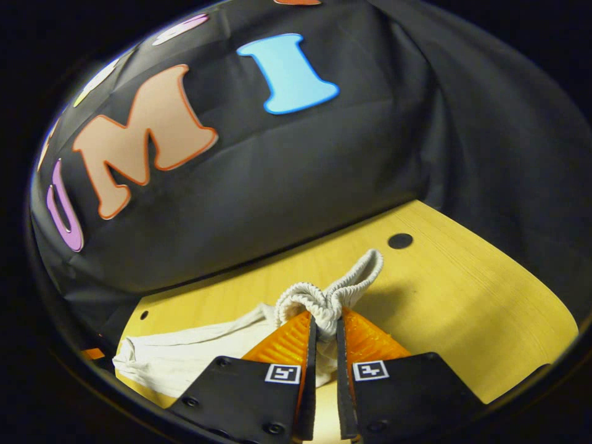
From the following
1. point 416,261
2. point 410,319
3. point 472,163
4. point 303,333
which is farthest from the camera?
point 472,163

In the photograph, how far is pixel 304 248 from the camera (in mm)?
470

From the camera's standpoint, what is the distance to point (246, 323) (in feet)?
0.941

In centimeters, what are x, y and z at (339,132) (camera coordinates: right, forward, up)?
(8.3, 36.4, 20.9)

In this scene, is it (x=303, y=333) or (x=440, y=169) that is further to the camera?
(x=440, y=169)

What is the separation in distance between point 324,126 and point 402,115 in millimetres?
200

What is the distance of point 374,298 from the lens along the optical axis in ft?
0.864

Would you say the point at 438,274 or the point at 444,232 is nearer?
the point at 438,274

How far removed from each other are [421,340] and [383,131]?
0.450 m

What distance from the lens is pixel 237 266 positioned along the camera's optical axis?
496mm

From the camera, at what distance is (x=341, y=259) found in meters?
0.380

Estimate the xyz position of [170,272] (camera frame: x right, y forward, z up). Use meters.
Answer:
(-0.363, 0.467, -0.157)

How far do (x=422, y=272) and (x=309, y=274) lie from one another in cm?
21.0

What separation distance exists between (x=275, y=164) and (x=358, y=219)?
245 mm

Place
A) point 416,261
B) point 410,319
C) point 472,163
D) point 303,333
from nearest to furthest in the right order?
1. point 303,333
2. point 410,319
3. point 416,261
4. point 472,163

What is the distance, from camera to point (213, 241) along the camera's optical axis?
440 mm

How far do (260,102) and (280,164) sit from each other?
160 mm

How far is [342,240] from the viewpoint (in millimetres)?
434

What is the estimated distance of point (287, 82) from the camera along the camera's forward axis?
12.45 inches

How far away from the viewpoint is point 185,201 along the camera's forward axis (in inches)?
15.43

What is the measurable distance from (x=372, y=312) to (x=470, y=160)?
532 mm

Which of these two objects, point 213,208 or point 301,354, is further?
point 213,208

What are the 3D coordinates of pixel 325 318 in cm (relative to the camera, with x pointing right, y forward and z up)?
(1.7, 11.5, -7.2)
